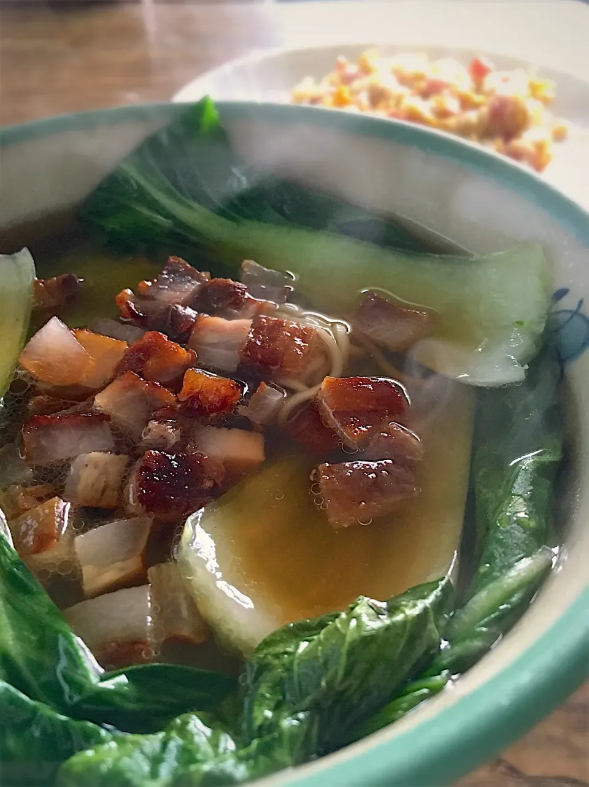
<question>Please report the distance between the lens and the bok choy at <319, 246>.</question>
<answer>26.0 centimeters</answer>
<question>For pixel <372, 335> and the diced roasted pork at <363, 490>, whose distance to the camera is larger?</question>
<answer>Pixel <372, 335></answer>
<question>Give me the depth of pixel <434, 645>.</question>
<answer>18.3 centimeters</answer>
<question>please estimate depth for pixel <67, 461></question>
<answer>22.1 centimeters</answer>
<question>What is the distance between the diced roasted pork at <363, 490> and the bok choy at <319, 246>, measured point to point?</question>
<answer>7.3 centimeters</answer>
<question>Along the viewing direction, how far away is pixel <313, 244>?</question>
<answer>26.1 centimeters</answer>
